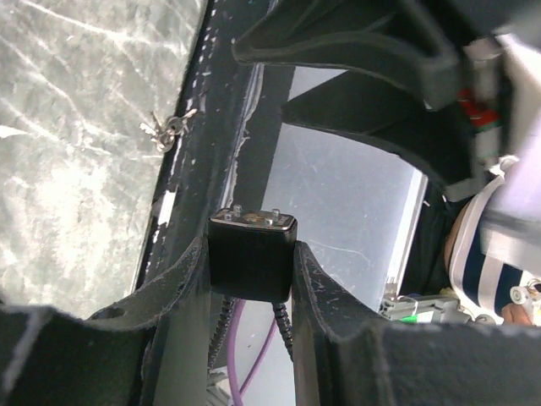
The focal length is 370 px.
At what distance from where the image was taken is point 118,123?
280 millimetres

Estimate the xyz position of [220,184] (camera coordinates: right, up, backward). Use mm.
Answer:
(-49, 18, -361)

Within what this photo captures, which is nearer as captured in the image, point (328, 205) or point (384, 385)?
point (384, 385)

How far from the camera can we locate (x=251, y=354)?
442 mm

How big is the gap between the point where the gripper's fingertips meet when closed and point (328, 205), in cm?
35.9

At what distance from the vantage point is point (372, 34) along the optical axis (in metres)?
0.135

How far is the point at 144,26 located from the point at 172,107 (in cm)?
6.4

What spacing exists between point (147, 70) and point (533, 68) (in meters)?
0.258

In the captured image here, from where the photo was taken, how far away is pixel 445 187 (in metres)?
0.174

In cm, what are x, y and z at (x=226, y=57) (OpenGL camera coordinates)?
(-4.0, 13.4, -33.8)

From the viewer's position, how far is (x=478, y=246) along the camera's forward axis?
880mm

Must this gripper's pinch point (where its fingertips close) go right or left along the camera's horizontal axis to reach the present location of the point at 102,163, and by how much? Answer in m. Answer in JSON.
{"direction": "left", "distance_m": 0.123}

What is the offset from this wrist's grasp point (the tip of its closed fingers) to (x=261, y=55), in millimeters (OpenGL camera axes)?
(1, 91, -32)

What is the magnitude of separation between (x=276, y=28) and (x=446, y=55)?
9.3cm

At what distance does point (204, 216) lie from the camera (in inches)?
13.92

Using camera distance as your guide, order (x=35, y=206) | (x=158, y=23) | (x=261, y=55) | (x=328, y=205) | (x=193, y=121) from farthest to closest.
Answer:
(x=328, y=205)
(x=193, y=121)
(x=158, y=23)
(x=35, y=206)
(x=261, y=55)

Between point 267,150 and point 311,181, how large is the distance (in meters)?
0.092

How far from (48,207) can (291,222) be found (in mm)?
202

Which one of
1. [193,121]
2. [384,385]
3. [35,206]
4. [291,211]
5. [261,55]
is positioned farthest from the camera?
[291,211]

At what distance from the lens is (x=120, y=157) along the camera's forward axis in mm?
287

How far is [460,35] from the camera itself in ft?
0.431

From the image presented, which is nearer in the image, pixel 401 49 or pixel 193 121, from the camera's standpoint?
pixel 401 49

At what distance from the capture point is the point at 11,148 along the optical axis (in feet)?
0.769

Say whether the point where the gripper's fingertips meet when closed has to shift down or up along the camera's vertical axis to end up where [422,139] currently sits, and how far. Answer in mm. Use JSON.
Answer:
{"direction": "up", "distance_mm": 50}

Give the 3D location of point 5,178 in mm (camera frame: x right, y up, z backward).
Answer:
(-171, 16, -235)

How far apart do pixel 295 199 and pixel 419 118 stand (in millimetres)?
263
